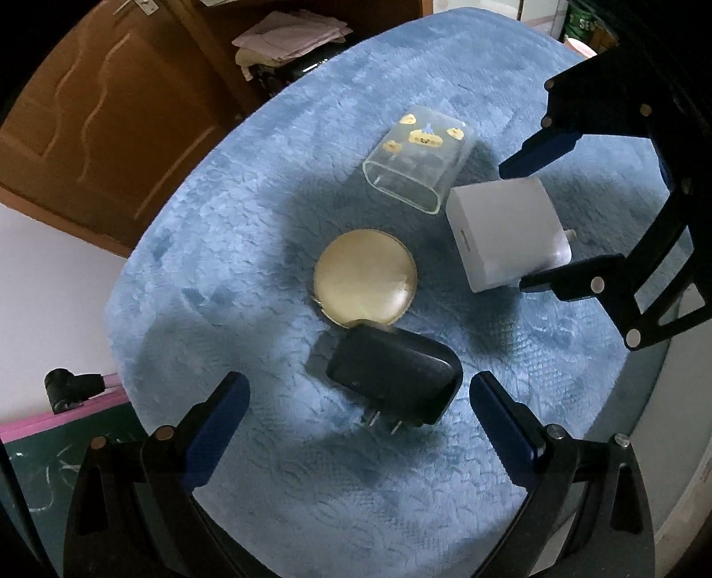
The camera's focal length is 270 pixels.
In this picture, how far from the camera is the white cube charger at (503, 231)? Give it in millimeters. Roughly 114 mm from the viewpoint.
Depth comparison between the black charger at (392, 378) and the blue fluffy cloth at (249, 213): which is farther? I think the blue fluffy cloth.
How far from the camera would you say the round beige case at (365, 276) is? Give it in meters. 0.134 m.
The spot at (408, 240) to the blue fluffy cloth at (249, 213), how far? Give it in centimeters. Just about 10.6 cm.
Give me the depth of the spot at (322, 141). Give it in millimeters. Depth: 171 mm.
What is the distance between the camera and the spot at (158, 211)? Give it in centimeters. Maybe 92.1 cm.
